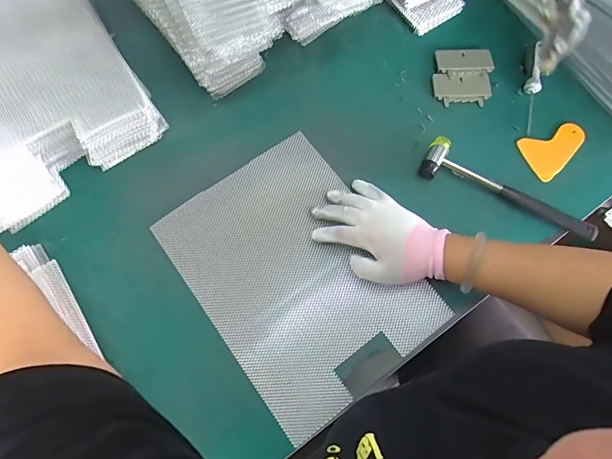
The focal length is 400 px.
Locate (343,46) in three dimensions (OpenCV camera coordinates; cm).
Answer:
(6.0, -29.2, 63.7)

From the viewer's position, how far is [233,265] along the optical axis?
536mm

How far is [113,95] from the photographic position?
1.753ft

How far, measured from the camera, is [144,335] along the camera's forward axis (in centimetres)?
49.0

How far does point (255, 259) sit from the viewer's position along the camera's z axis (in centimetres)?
53.8

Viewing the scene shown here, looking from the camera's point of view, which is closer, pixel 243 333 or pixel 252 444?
pixel 252 444

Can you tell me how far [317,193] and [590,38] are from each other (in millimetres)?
450

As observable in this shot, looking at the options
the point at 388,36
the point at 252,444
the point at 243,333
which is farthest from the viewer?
the point at 388,36

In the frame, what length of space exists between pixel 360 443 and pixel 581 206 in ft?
2.34

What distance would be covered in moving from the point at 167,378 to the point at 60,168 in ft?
1.09

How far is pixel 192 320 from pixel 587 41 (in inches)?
26.53

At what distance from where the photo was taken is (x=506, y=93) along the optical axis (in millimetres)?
593

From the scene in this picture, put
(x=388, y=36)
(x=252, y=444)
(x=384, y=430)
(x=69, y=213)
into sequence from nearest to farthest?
(x=384, y=430), (x=252, y=444), (x=69, y=213), (x=388, y=36)

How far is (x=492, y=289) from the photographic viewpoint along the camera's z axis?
45.4 centimetres

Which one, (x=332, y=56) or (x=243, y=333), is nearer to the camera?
(x=243, y=333)

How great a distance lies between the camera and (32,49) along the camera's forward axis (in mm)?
576

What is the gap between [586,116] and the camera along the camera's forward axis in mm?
616

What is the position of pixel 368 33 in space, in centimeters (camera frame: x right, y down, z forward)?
(10.1, -31.3, 63.6)

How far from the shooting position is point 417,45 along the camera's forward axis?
625 millimetres

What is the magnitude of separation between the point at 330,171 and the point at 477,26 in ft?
1.13

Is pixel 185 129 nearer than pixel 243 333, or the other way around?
pixel 243 333

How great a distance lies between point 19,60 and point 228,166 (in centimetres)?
31.3

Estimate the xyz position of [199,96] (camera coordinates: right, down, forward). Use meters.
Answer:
(-0.158, -0.198, 0.607)
